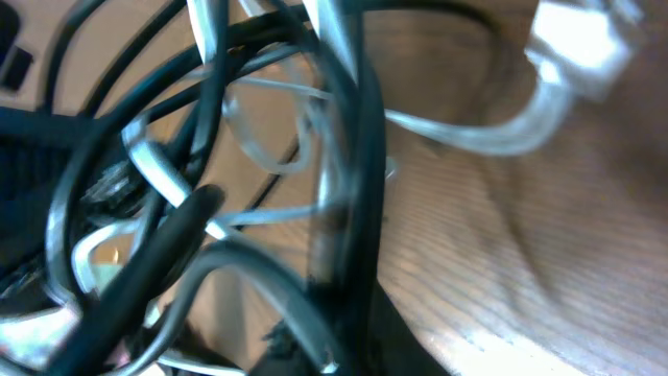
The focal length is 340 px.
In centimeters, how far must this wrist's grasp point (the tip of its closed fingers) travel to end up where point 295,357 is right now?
3.4

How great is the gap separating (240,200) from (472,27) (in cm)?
33.0

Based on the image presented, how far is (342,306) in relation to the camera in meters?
0.076

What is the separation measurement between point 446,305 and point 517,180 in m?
0.084

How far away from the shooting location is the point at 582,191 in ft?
0.523

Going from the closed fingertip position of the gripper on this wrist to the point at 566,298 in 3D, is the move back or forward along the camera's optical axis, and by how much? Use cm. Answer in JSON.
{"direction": "forward", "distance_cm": 6.2}

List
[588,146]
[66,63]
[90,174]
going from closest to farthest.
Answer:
[90,174], [588,146], [66,63]

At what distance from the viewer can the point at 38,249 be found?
0.090 m

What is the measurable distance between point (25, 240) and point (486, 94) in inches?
8.75

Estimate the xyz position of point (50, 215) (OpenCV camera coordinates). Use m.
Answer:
(-0.074, 0.008, 0.089)

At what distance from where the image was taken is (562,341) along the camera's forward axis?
0.156 metres

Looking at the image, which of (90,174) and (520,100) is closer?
(90,174)

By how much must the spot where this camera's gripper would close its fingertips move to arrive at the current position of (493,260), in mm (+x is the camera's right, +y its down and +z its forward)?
(90, 6, 91)

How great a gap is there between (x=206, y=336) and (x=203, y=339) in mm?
12

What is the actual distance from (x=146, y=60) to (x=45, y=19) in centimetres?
17.7

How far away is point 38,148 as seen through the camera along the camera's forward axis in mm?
93

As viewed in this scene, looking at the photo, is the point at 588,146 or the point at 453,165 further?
the point at 453,165

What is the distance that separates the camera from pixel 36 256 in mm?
91

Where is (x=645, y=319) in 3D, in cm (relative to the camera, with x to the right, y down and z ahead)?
(12.7, 5.4, 13.6)

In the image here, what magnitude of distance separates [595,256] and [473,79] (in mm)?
121

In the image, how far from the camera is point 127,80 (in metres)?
0.733

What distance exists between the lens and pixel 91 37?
0.698m

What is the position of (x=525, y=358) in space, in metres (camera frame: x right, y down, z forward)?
(0.096, 0.085, 0.166)

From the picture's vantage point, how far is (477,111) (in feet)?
0.683

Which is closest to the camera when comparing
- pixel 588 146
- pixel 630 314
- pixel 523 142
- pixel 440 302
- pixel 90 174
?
pixel 90 174

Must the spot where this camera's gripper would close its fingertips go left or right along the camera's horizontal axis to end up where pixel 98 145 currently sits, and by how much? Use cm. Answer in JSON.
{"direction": "left", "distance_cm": 6.5}

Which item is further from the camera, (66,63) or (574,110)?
(66,63)
